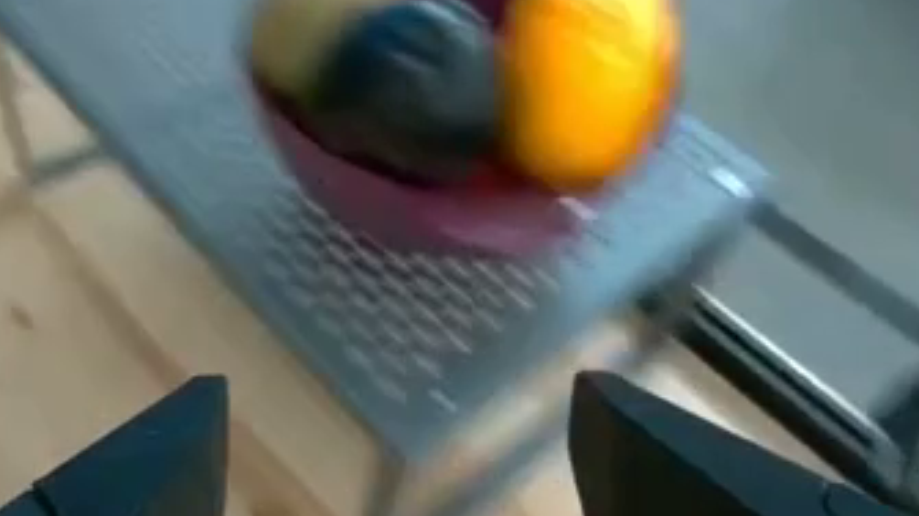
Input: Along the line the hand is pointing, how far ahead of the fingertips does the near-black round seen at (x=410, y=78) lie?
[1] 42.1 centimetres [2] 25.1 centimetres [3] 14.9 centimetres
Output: 3
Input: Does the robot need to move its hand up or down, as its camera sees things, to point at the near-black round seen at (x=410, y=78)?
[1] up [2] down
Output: 1
